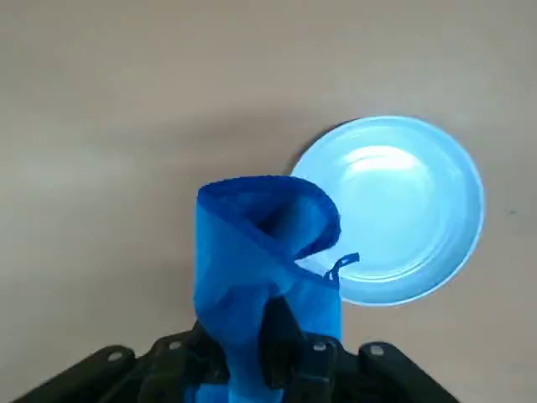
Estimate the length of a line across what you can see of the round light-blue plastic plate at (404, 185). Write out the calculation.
Physical size ~ 19.5 cm
Opposite edges: (381, 117), (400, 302)
Size in pixels = sqrt((400 - 381)**2 + (302 - 117)**2) = 186 px
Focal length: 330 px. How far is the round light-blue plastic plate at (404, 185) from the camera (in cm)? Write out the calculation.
Depth = focal length * physical size / size in pixels = 330 * 19.5 / 186 = 34.6 cm
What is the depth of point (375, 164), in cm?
33.1
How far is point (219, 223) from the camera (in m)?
0.13
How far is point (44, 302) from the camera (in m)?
0.42
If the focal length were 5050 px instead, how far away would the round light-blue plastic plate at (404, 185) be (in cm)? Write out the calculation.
Depth = focal length * physical size / size in pixels = 5050 * 19.5 / 186 = 529.4 cm
